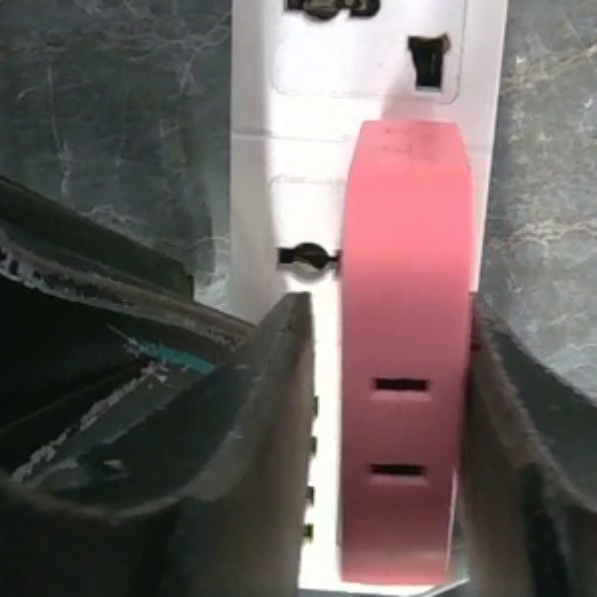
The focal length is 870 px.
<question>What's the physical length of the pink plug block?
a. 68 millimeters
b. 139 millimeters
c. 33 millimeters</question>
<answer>a</answer>
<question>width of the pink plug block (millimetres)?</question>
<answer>17 millimeters</answer>
